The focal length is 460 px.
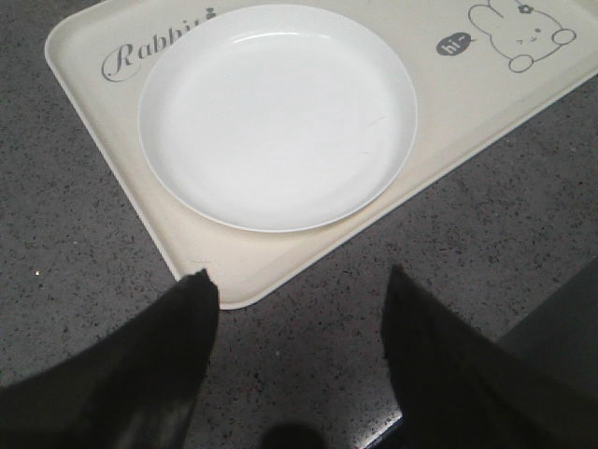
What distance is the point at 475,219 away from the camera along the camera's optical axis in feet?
0.94

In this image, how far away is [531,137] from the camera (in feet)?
1.02

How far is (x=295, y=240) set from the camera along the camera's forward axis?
0.924 ft

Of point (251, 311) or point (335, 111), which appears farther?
point (335, 111)

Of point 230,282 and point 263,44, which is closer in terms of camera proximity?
point 230,282

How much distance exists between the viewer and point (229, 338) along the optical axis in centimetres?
25.7

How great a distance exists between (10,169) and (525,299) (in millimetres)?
334

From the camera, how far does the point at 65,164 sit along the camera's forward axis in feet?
1.02

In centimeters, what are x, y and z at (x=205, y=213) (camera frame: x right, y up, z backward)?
(-5.7, -0.6, -27.8)

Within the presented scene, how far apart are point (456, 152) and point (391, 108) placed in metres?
0.05

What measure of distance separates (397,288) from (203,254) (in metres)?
0.19

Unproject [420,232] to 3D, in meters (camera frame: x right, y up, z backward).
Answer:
(0.074, -0.018, -0.283)

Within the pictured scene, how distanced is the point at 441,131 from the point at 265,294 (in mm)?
163

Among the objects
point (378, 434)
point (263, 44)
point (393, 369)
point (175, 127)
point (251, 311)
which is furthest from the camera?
point (263, 44)

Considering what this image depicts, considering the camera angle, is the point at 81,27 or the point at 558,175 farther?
the point at 81,27

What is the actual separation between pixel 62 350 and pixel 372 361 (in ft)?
0.56

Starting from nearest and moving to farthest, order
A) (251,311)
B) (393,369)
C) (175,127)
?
(393,369), (251,311), (175,127)

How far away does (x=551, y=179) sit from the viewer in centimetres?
29.8

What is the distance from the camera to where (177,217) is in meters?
0.29

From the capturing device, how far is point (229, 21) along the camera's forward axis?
0.34 m

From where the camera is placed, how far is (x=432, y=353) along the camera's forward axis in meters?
0.09

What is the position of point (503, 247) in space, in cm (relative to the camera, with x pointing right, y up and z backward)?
(12.3, -2.6, -27.8)

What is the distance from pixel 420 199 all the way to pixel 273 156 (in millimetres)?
100
